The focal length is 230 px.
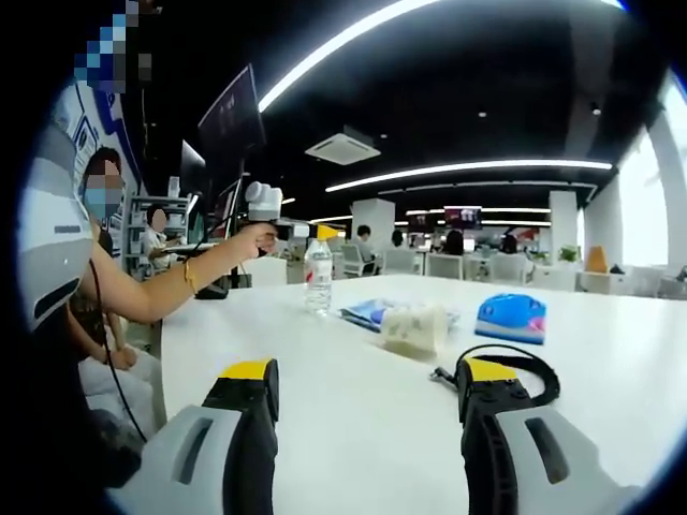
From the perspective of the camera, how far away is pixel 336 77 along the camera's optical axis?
214.0 centimetres

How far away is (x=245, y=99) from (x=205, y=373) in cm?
90.9

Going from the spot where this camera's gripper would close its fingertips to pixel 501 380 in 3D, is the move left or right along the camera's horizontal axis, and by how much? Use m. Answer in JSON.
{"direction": "right", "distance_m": 0.049}

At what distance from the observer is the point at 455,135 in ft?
10.619

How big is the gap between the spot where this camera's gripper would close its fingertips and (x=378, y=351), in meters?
0.190

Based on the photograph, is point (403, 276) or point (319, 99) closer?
point (403, 276)

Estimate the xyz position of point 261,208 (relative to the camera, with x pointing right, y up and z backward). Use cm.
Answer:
(-19.5, 10.1, -39.5)

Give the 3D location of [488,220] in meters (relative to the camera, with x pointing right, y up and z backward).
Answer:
(2.932, 0.971, -4.768)

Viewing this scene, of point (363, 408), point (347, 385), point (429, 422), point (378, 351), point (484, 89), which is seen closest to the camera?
point (429, 422)

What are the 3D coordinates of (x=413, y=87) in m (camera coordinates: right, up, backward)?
(0.631, 2.230, -2.250)

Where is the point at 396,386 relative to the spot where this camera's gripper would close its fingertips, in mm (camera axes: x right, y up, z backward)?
(23, -77, -87)

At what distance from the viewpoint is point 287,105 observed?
8.711 feet

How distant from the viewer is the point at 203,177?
1370 millimetres

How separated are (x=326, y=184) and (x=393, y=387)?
220.97 inches

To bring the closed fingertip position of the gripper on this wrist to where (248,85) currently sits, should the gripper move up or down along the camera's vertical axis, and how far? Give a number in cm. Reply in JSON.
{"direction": "up", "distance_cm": 71.5}

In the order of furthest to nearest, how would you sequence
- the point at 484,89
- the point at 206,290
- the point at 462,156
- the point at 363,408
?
the point at 462,156 > the point at 484,89 > the point at 206,290 > the point at 363,408

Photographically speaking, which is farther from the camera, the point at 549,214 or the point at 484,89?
the point at 549,214

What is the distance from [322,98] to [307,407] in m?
3.437

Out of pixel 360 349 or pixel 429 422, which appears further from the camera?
pixel 360 349

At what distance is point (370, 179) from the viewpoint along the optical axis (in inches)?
195.71

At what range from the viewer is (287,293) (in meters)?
0.657

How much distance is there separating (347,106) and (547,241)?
16.724 ft

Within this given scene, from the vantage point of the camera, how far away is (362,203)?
545.0 centimetres

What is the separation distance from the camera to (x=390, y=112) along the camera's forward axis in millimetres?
2861

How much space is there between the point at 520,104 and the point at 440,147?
1.840 m

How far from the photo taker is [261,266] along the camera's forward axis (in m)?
1.818

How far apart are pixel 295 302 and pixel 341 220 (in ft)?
17.190
